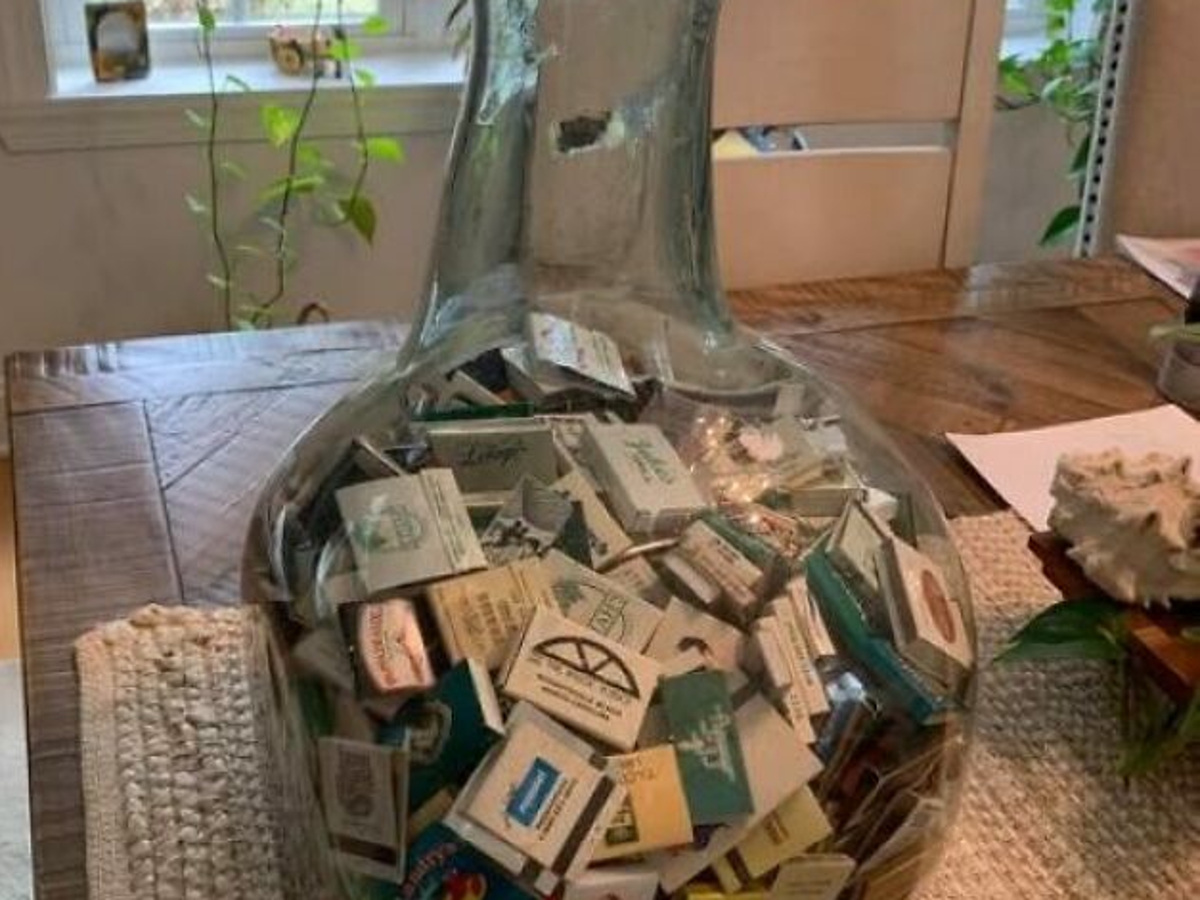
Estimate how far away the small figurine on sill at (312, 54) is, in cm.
203.1
